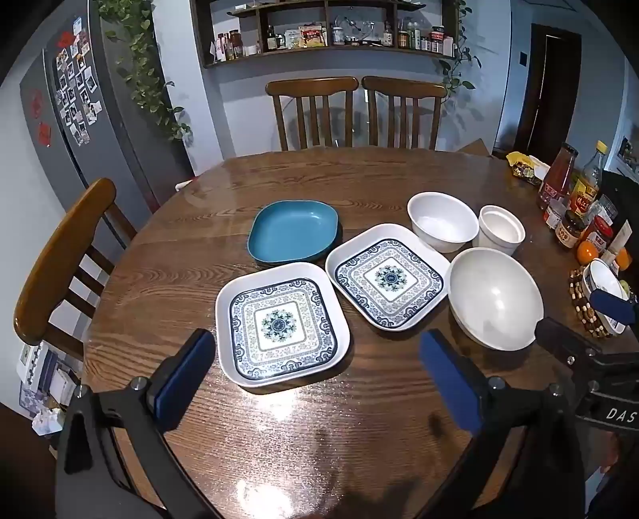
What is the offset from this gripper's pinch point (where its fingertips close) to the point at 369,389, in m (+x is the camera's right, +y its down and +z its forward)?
(0.051, 0.100, 0.098)

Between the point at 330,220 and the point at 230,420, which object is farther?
the point at 330,220

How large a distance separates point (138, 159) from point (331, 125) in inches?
40.46

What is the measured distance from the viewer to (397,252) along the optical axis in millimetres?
351

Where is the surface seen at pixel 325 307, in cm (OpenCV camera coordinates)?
(0.5, 5.7, 30.0)

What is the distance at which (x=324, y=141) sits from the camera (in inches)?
46.72

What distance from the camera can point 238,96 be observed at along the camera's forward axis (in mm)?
1126

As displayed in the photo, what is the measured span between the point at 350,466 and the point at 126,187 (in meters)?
1.344

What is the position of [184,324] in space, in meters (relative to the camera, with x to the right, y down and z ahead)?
(-0.186, 0.087, 0.290)

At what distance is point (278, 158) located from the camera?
59.1 centimetres

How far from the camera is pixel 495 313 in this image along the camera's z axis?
0.263m

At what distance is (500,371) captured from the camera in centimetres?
21.5

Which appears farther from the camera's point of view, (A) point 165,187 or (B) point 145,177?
(A) point 165,187

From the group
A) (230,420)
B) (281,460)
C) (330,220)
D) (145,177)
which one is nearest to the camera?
(281,460)

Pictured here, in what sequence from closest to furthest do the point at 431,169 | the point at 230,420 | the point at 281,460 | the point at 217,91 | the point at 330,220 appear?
1. the point at 281,460
2. the point at 230,420
3. the point at 330,220
4. the point at 431,169
5. the point at 217,91

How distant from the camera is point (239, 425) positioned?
0.206 m

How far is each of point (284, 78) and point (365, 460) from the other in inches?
59.12

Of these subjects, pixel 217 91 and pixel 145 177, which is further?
pixel 217 91

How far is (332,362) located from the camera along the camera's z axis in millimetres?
253

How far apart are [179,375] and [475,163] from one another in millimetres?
752

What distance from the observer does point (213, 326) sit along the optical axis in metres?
0.288

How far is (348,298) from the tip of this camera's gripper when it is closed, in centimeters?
17.5

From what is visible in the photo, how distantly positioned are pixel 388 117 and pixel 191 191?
3.386ft

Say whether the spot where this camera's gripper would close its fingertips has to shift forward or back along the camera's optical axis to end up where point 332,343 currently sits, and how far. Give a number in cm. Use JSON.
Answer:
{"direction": "forward", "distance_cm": 13.7}

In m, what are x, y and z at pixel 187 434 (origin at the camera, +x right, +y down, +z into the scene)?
(-0.150, 0.196, 0.193)

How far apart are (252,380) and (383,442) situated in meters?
0.155

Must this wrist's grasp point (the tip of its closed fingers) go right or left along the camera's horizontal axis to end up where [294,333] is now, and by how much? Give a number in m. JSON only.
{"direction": "left", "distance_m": 0.031}
